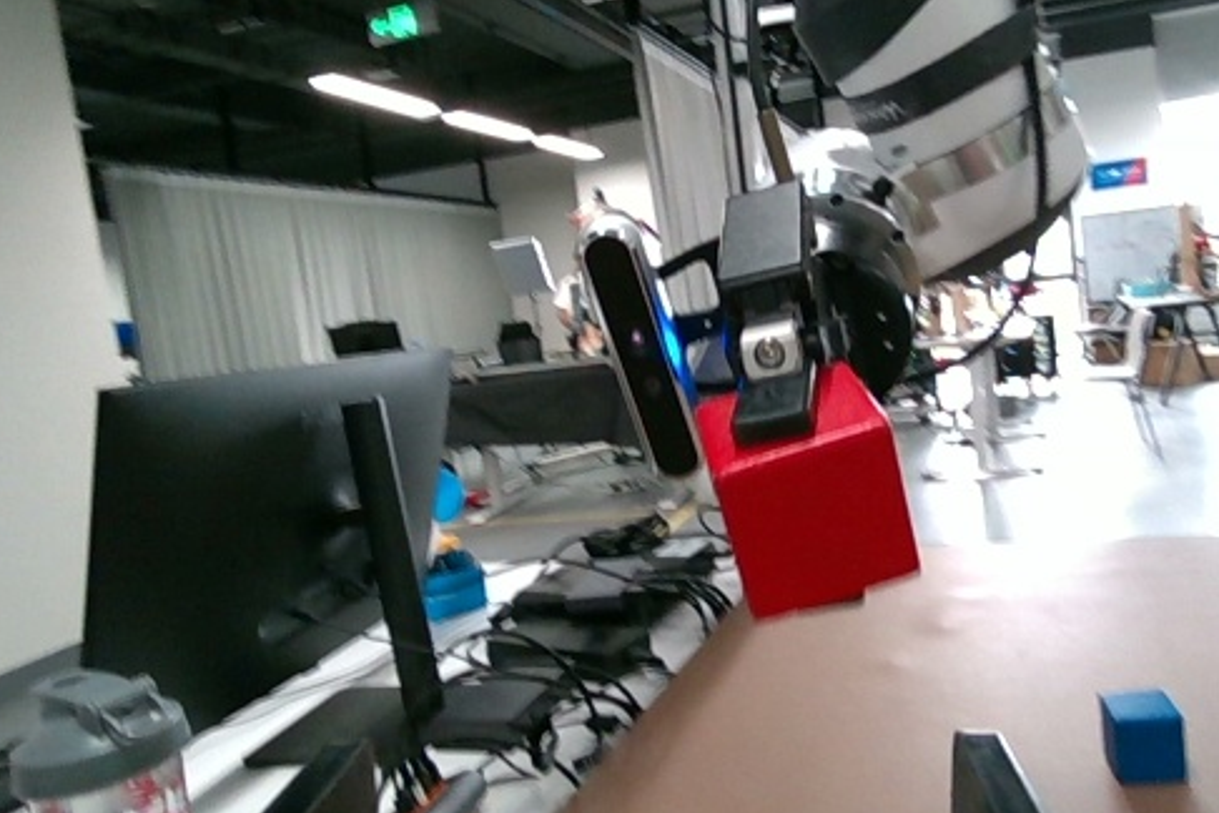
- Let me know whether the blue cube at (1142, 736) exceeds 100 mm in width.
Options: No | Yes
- No
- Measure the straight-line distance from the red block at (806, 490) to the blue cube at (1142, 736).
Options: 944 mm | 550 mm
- 550 mm
